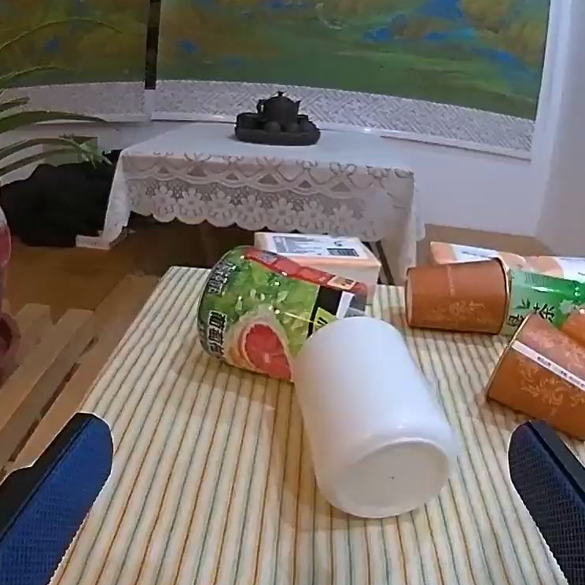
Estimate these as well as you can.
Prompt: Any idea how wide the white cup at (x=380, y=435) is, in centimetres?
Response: 6.6 cm

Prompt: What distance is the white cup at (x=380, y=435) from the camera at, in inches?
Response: 8.1 in

